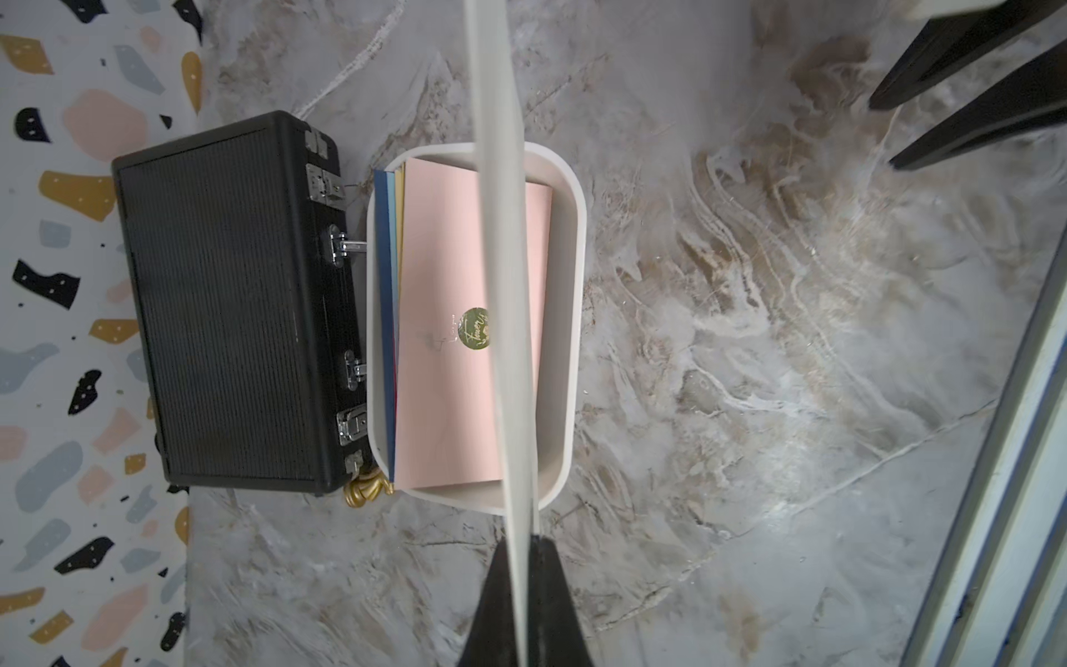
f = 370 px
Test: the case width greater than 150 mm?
Yes
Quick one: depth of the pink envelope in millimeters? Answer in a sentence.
The camera sees the pink envelope at a depth of 284 mm.
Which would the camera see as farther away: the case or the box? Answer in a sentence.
Comparing how far the case and the box are from the camera, the farther is the case.
